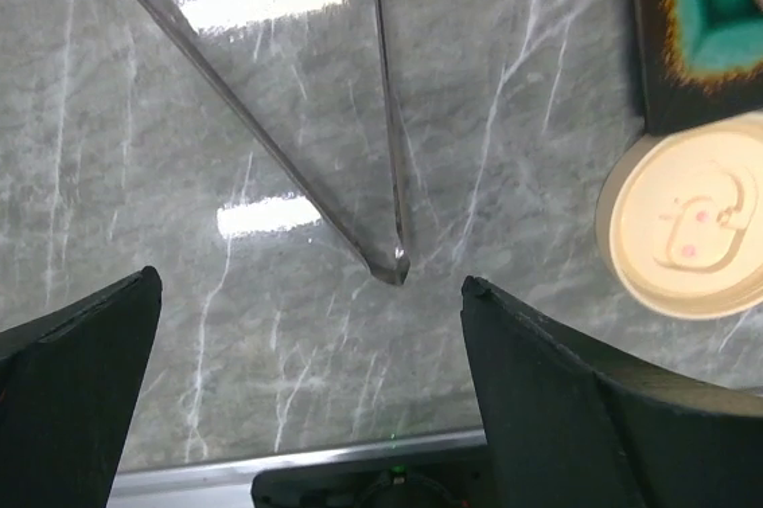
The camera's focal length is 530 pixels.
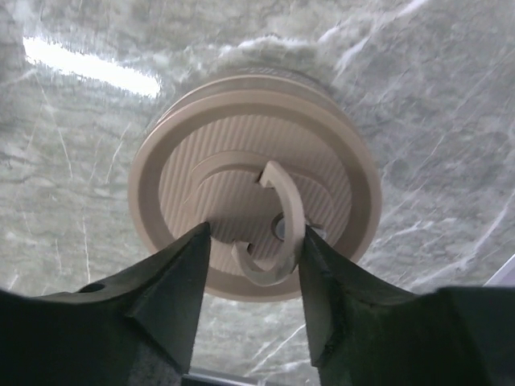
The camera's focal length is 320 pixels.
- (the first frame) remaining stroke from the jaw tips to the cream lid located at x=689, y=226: 10.9 centimeters
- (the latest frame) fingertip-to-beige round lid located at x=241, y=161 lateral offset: 0.4 centimeters left
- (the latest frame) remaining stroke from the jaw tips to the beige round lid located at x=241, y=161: 1.3 centimeters
